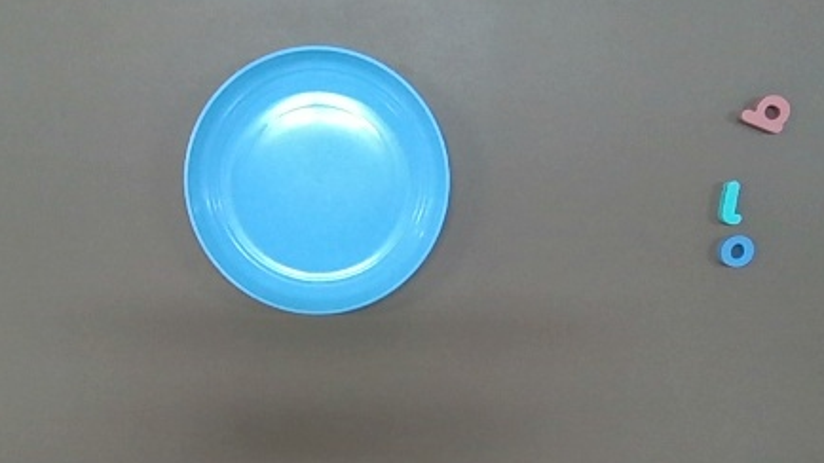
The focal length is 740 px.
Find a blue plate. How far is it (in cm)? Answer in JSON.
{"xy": [316, 173], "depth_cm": 56.2}
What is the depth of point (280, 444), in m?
0.61
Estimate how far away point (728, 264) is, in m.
0.57
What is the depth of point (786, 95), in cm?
54.0
